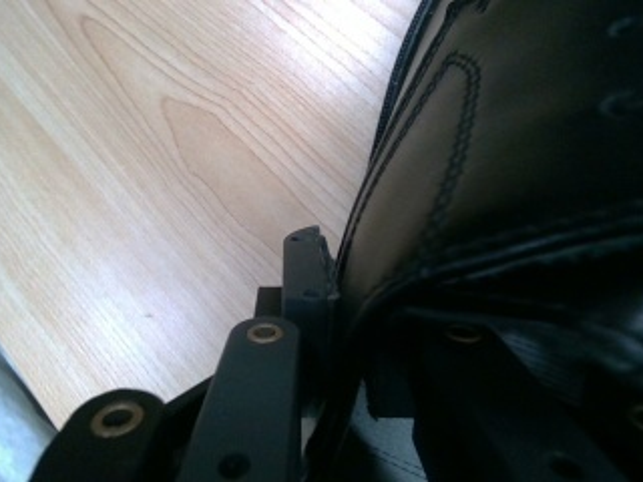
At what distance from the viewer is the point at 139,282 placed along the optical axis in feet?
0.56

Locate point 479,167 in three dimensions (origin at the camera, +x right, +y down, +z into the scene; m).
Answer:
(0.022, -0.010, 0.063)

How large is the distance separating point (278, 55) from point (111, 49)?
7.6cm

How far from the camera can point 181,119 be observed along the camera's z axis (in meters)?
0.17

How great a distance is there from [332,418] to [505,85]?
2.56 inches

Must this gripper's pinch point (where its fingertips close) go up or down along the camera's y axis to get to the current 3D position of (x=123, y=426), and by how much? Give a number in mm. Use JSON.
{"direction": "down", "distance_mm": 18}

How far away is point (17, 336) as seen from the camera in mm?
181

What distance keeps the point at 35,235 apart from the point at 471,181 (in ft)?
0.62

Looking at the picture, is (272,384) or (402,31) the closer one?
(272,384)

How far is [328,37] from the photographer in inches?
6.30

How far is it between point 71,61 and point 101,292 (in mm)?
102

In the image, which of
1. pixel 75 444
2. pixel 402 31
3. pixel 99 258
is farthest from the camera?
pixel 99 258

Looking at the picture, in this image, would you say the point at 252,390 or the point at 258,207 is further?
the point at 258,207

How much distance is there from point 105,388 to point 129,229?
0.06m

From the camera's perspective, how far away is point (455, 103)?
75 millimetres

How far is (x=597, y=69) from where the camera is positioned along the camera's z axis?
0.186ft

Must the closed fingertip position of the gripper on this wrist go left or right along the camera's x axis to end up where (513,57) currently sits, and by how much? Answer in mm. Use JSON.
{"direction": "right", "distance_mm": 26}

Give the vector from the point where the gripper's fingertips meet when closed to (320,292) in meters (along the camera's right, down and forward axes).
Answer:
(-0.004, 0.003, -0.028)

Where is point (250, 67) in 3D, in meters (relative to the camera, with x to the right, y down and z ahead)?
(-0.027, -0.067, 0.166)

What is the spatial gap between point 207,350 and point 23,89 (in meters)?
0.15

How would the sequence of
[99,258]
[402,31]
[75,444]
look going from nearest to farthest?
[75,444], [402,31], [99,258]

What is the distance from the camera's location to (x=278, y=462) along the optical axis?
0.05 meters

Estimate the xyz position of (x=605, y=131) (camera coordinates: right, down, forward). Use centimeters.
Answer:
(3.4, -1.3, 5.3)

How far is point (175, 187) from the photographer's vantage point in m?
0.17

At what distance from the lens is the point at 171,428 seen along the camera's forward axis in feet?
0.20

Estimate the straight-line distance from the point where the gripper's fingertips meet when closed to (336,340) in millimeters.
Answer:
32

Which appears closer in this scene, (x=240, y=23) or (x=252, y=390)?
(x=252, y=390)
